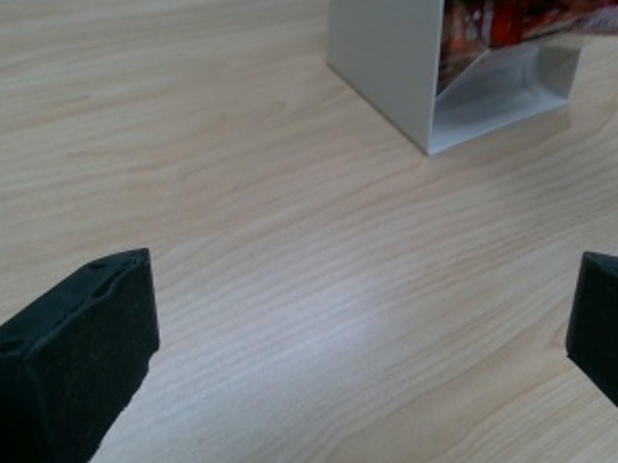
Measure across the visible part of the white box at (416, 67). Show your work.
Actual span ~ 16.7 cm
Edge pixels: (330, 41), (547, 109)
Apparent span = sqrt((547 - 330)**2 + (109 - 41)**2) = 227 px
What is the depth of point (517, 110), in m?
0.32
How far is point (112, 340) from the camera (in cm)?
7.6
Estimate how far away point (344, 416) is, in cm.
18.1
